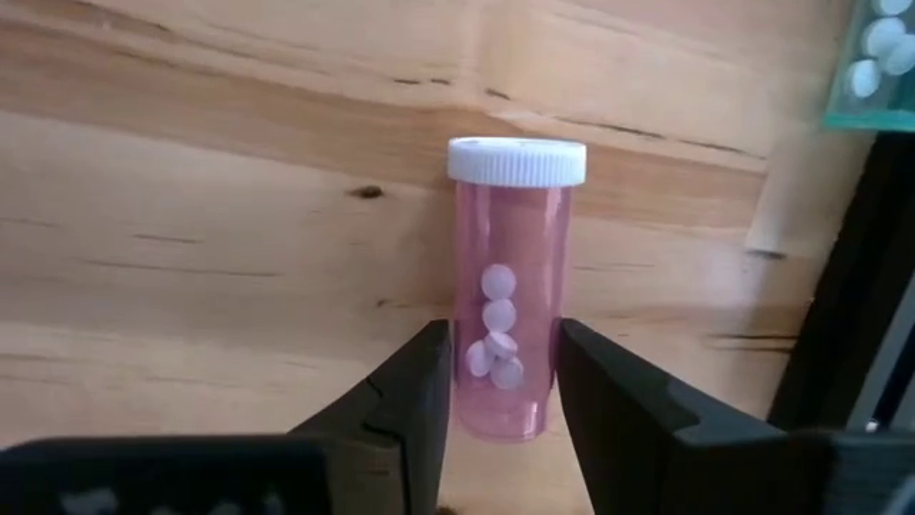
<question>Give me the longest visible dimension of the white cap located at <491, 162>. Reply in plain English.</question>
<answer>around 26 mm</answer>
